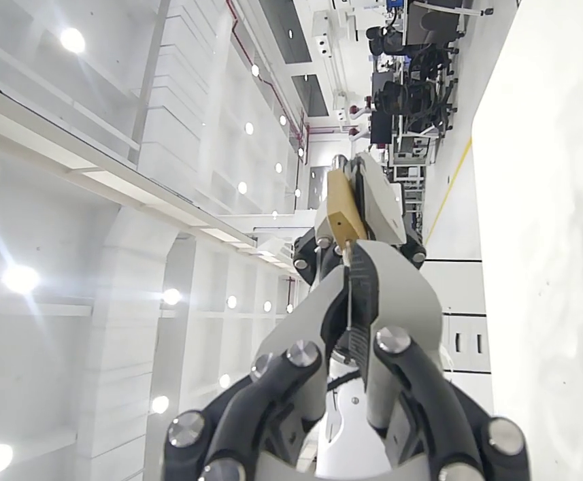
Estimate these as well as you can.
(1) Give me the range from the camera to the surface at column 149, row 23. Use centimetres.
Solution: 476.8 centimetres
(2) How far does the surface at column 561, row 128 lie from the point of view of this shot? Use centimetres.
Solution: 30.1 centimetres
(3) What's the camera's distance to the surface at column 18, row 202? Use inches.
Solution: 136.6 inches
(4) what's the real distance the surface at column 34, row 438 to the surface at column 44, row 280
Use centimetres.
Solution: 167.4 centimetres
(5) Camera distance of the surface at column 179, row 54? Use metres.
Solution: 4.651 metres
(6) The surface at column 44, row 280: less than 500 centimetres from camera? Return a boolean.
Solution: true
